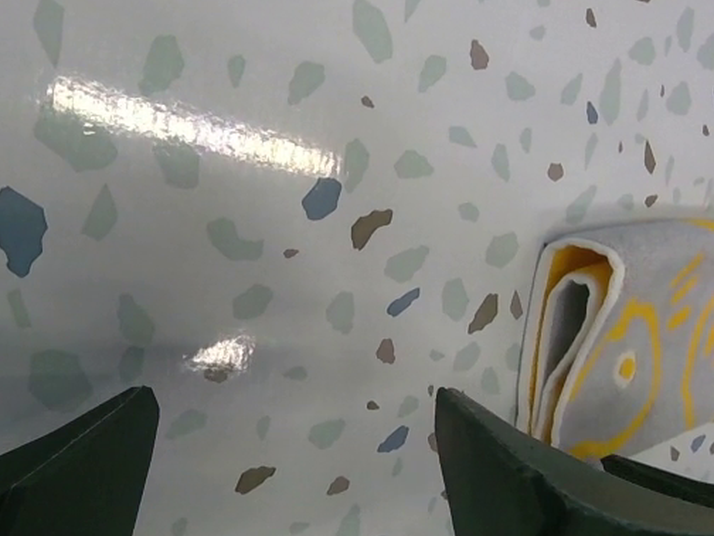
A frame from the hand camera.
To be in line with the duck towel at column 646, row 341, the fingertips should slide 170mm right.
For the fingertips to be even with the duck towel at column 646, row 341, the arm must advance 87mm.
